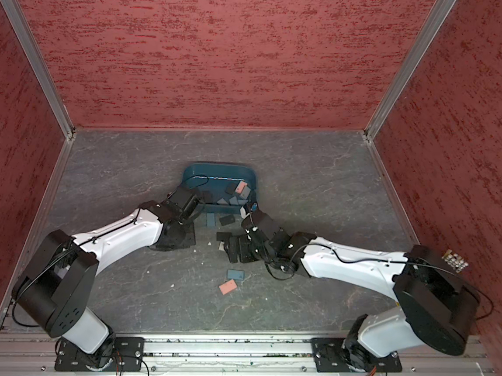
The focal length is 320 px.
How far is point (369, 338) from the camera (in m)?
0.617
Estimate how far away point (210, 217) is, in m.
0.984
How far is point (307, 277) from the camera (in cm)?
61.9
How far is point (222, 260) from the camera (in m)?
0.908
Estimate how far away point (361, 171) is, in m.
1.125
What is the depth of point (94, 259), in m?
0.472
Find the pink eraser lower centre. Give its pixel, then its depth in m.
(230, 286), 0.854 m
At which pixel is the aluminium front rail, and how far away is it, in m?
(164, 354), 0.769 m
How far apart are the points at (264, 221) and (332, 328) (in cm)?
37.4
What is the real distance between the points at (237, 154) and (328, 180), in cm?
32.9
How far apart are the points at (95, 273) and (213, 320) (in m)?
0.459
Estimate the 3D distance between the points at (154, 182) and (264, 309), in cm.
52.3
